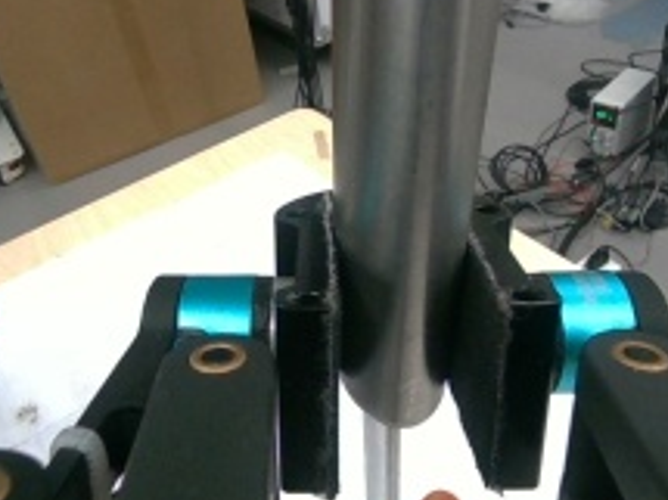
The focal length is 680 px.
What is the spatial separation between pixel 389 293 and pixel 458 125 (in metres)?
0.03

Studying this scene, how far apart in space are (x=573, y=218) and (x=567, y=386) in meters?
1.62

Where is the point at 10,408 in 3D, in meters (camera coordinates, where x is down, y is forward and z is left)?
(0.122, 0.517, 0.250)

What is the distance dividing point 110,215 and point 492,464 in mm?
694

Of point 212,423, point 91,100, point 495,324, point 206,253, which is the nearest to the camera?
point 212,423

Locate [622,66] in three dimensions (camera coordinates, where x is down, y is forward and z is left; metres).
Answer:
(-0.587, 2.154, -0.924)

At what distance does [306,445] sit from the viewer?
0.279 ft

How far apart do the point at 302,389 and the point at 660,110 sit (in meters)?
1.78

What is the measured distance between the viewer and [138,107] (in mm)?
2030

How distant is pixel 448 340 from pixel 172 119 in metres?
2.13

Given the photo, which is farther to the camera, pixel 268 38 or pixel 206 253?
pixel 268 38

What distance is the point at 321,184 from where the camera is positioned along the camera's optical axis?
693 millimetres

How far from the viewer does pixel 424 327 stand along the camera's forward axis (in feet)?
0.30

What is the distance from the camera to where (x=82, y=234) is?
706 millimetres

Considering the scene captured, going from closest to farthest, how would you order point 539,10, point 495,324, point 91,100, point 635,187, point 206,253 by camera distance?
point 495,324
point 206,253
point 635,187
point 91,100
point 539,10

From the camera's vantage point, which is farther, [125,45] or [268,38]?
[268,38]

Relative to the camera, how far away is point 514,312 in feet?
0.26

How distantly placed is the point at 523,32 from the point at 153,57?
133.5cm

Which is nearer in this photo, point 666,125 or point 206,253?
point 206,253

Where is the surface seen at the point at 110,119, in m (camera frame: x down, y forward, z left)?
(-0.394, 2.005, 0.676)

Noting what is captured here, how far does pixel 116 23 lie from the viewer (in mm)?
1878

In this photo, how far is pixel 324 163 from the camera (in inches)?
29.70

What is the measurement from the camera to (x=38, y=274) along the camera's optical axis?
0.64 meters
